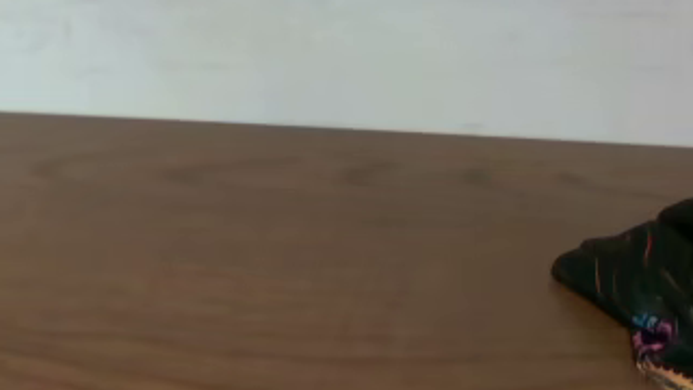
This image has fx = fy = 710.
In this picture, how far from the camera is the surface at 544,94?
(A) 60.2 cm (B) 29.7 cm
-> (A)
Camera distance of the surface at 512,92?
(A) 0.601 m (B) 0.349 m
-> (A)
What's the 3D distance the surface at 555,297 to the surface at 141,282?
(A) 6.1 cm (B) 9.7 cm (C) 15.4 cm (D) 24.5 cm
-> (D)
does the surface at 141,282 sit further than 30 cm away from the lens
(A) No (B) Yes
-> (B)
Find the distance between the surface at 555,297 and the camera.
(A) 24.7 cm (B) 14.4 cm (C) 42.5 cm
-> (C)
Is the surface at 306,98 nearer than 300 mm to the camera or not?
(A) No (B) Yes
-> (A)
